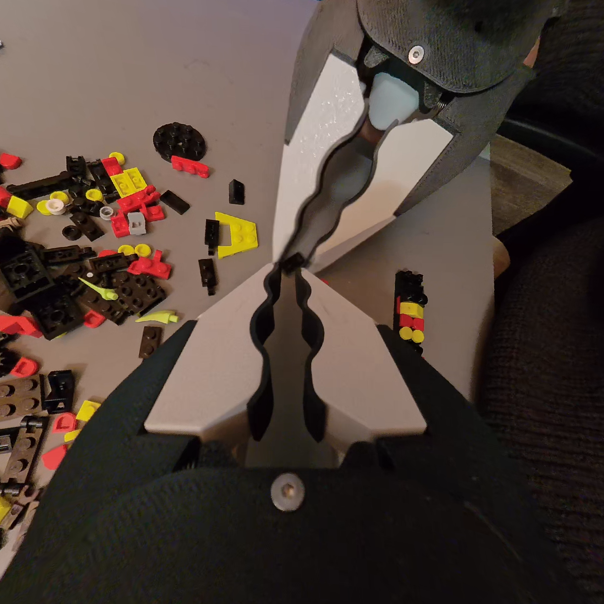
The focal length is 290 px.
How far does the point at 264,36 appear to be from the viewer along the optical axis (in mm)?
245

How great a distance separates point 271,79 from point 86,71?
0.131 m

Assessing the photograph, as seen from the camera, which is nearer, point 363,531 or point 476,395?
point 363,531

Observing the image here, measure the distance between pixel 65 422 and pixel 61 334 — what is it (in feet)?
0.129

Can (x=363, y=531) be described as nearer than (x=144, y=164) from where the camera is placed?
Yes

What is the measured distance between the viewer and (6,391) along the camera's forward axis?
11.7 centimetres

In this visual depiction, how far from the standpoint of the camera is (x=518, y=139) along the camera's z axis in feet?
0.825

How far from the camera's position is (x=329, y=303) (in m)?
0.106

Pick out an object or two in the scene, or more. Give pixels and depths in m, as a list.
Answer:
- grey table (137,48): 0.201 m

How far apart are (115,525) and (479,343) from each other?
22.0 cm

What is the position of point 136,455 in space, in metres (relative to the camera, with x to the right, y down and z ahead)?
(-0.034, 0.032, 0.059)

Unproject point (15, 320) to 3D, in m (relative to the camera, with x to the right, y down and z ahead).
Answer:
(-0.125, 0.008, 0.121)

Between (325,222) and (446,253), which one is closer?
(325,222)

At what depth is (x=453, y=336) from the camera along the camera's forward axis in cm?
20.0

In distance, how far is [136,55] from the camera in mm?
199

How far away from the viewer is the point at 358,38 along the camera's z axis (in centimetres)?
11.9

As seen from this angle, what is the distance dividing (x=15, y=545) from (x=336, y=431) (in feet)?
0.439

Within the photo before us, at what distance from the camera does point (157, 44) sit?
0.681ft
